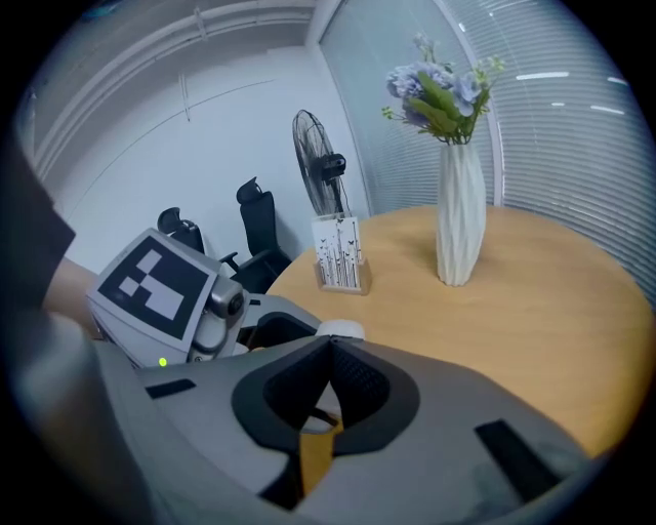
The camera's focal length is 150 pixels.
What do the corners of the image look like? Black, from fisheye vignetting
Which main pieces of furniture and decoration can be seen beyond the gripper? Wooden table, office chairs, vase of flowers
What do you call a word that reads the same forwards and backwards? It is called a palindrome.
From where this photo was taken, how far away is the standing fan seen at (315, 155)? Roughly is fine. 879 mm
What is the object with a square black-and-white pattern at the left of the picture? It is a panel bearing a fiducial marker.
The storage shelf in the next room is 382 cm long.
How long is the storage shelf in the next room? The storage shelf is 382 cm long.
